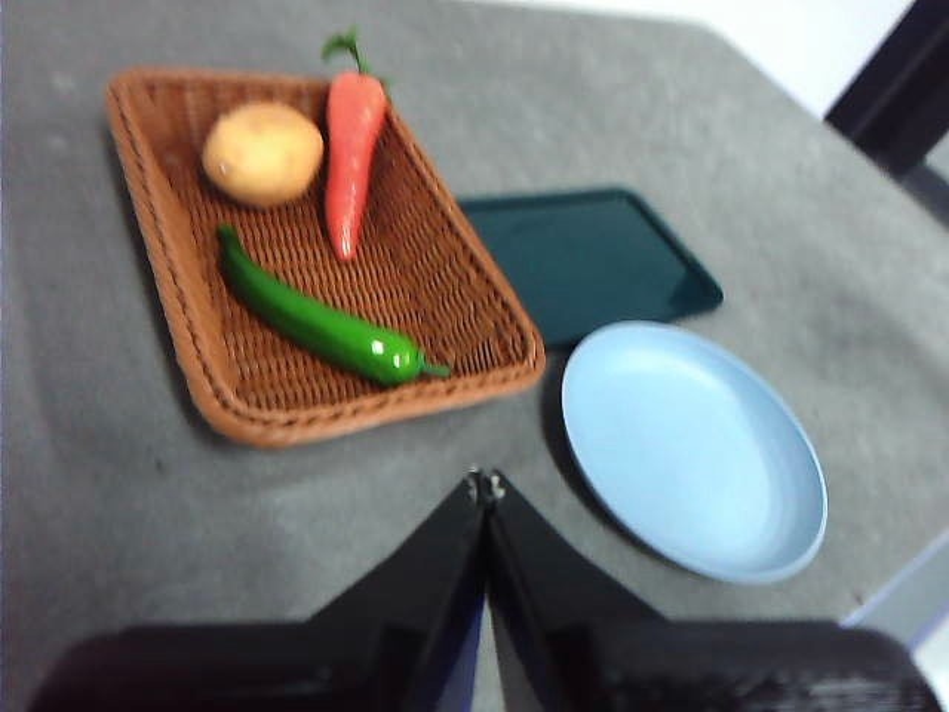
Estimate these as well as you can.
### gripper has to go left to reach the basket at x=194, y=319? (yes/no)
yes

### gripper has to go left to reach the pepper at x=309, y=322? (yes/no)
yes

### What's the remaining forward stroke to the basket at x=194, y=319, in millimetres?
approx. 210 mm

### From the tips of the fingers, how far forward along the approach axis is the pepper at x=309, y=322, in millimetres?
approx. 254 mm

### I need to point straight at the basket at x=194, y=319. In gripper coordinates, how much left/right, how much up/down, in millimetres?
146 mm to the left; 30 mm down

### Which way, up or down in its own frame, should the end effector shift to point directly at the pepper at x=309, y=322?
down

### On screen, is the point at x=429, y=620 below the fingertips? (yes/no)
yes

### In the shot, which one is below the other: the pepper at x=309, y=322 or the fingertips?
the fingertips

